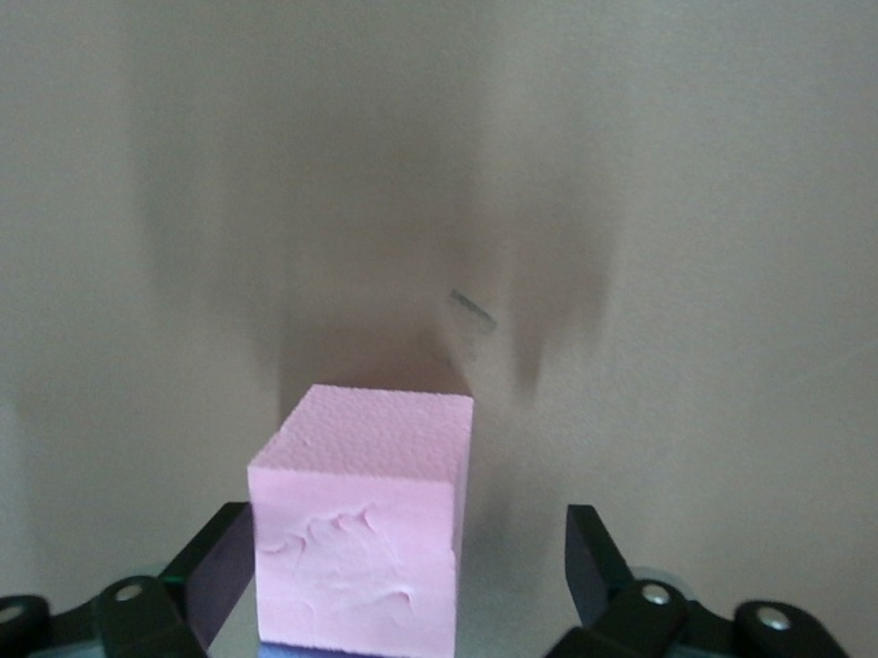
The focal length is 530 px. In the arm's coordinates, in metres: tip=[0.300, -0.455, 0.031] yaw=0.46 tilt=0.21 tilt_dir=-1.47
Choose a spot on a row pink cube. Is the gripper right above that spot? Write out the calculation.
Row pink cube: pixel (365, 535)
Spot straight below the gripper: (409, 535)
Offset right in the image ≈ -0.009 m
Offset up in the image ≈ 0.013 m
Image right, in the arm's axes = (cos(yaw), sin(yaw)) = (cos(0.46), sin(0.46)) = (0.896, 0.444)
Image up, in the arm's axes = (-sin(yaw), cos(yaw)) = (-0.444, 0.896)
Move = offset right × image right + offset up × image up = -0.009 × (0.896, 0.444) + 0.013 × (-0.444, 0.896) = (-0.014, 0.008) m
New position = tip + move = (0.300, -0.455) + (-0.014, 0.008) = (0.286, -0.447) m
Length of the move = √((-0.014)² + 0.008²) = 0.016 m
Lined up (within 0.02 m)? 0.016 < 0.02, so yes
